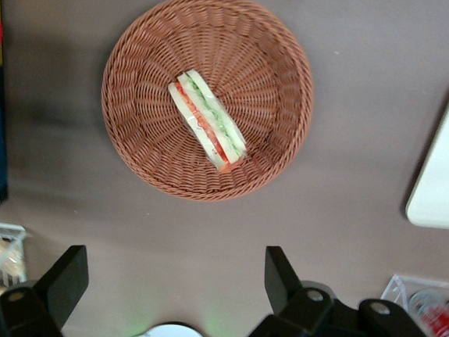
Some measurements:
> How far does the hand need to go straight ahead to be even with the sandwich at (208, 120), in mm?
246 millimeters
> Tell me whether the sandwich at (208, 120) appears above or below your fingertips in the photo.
Above
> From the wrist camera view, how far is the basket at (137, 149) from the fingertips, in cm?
32.8 centimeters
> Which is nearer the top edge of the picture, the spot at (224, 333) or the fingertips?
The fingertips
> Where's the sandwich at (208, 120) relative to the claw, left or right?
Right
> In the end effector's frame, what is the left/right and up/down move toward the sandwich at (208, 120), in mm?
22 millimeters to the right, 55 millimeters up
